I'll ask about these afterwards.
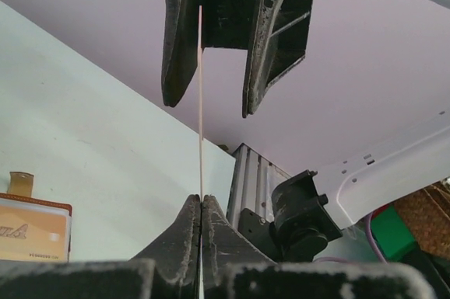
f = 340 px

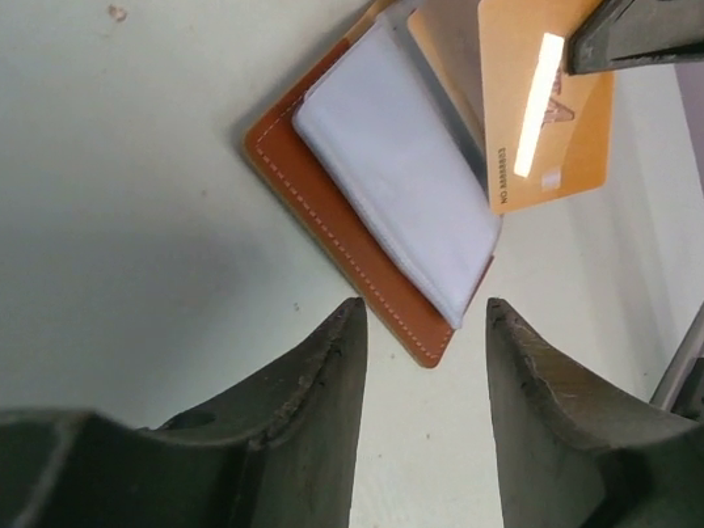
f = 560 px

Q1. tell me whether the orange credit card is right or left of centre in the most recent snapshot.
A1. right

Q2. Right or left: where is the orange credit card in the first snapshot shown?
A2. left

